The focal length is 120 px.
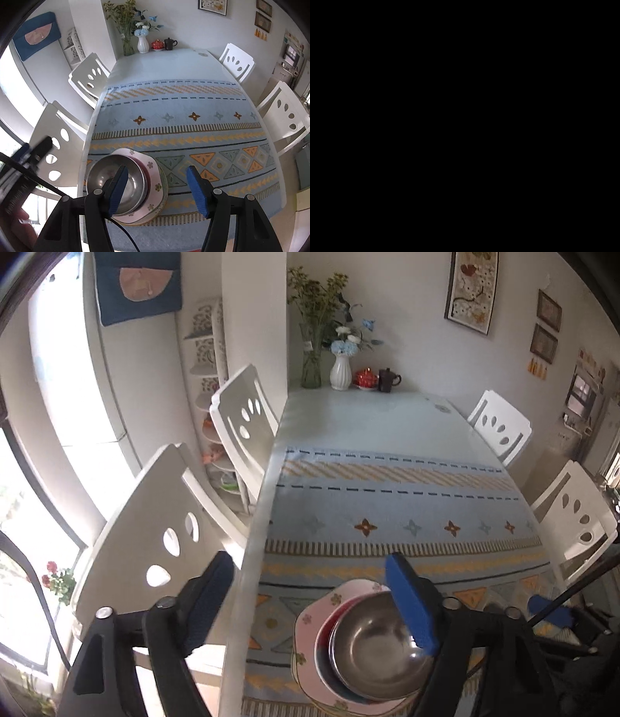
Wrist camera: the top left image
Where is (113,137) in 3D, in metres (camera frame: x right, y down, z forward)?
(-0.137, 0.005, 0.372)

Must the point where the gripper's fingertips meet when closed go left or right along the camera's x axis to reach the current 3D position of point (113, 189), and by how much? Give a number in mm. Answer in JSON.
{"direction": "left", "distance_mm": 31}

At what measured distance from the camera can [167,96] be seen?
454 mm

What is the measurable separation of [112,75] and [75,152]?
46.9 centimetres

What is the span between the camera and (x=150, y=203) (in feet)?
0.739

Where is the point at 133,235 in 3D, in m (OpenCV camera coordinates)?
(-0.055, 0.250, 0.219)

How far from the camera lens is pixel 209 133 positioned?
354 mm

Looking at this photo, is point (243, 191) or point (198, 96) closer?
point (243, 191)

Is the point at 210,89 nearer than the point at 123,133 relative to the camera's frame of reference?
No

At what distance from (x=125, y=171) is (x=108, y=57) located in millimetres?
893

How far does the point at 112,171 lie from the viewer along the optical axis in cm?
20.8

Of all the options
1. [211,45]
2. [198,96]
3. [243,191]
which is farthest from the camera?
[211,45]

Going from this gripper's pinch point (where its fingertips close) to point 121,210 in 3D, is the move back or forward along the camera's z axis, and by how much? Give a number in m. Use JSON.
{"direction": "forward", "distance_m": 0.035}

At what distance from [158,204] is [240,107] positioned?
48.1 cm

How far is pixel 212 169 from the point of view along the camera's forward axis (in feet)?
0.968

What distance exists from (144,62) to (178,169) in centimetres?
66.6

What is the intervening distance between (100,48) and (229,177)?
3.276 ft

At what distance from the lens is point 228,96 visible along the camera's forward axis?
441mm

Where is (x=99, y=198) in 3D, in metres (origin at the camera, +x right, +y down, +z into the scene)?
(-0.037, 0.041, 0.065)

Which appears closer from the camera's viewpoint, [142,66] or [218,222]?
[218,222]

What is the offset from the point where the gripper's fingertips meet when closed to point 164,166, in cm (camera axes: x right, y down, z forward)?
(2.1, 4.4, 18.4)

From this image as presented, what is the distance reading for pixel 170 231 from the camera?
0.726ft

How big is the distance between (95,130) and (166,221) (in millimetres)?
369

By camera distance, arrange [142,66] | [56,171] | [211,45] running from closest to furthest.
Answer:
[56,171]
[142,66]
[211,45]

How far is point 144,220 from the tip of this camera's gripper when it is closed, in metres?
0.174

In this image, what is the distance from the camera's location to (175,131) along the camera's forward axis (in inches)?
14.45

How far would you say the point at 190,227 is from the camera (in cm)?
22.1
